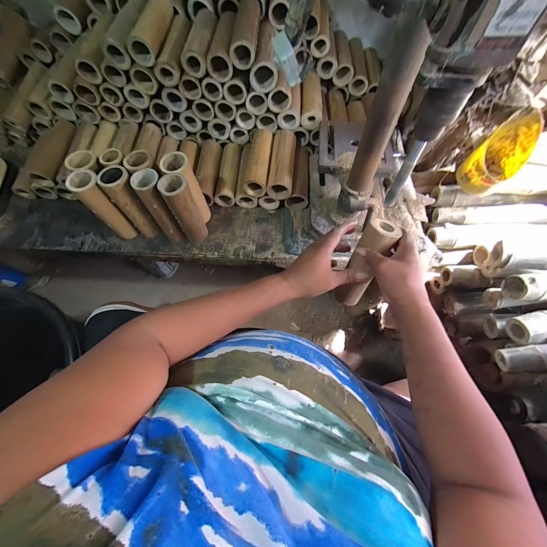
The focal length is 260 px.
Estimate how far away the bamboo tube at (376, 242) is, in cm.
47.4
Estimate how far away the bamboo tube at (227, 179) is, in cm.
68.8
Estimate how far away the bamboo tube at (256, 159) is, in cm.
64.1
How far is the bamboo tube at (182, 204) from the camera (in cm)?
56.4
